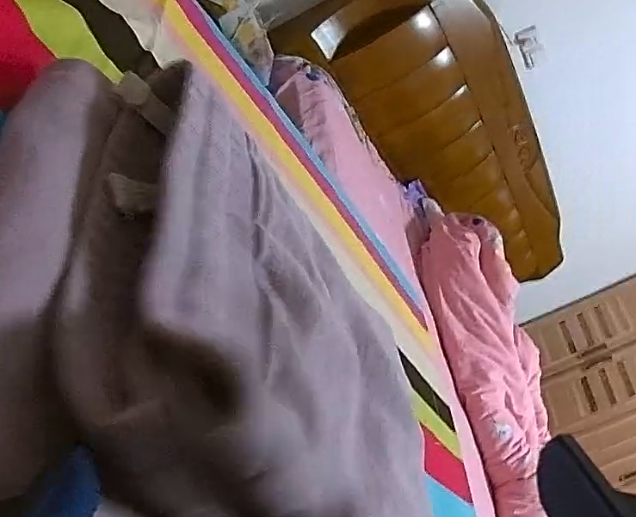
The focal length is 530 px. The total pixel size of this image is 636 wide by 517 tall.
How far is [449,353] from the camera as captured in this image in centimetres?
137.1

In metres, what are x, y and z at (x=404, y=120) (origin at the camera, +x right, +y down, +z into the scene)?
(0.294, -0.476, 1.782)

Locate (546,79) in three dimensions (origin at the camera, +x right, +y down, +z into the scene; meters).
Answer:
(0.904, -0.727, 1.913)

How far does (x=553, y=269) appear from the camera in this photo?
8.955ft

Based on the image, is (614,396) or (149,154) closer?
(149,154)

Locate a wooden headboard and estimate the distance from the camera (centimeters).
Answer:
(453, 100), 178.9 centimeters

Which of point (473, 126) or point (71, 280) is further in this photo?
point (473, 126)

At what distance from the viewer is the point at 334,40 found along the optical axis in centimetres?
159.1

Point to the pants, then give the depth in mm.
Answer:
[186, 332], 133 mm

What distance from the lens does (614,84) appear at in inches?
76.64

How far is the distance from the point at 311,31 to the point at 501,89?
76.4 centimetres

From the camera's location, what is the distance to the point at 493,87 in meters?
1.82

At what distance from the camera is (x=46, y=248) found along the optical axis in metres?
0.14

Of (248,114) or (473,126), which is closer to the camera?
(248,114)

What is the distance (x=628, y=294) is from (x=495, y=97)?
78.80 inches

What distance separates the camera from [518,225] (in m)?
2.37

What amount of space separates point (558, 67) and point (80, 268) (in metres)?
2.15

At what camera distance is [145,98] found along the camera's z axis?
0.19 metres

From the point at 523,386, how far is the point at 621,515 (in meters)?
1.49
